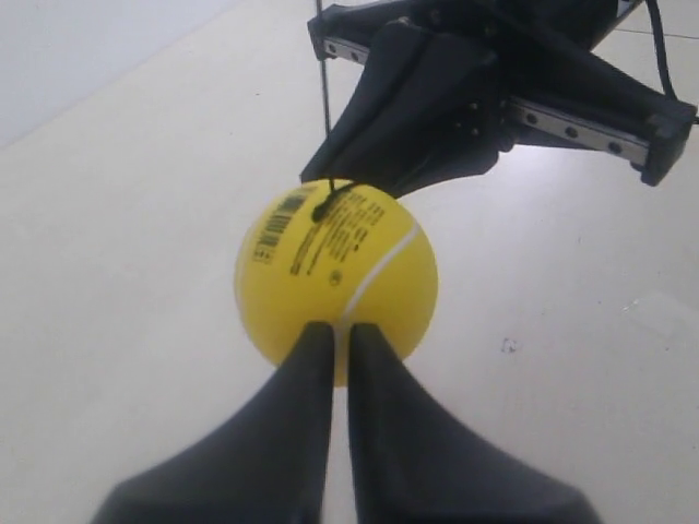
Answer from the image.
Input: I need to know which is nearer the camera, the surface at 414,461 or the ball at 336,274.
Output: The surface at 414,461
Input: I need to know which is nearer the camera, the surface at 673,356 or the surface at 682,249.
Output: The surface at 673,356
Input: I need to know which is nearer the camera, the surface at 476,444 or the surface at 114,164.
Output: The surface at 476,444
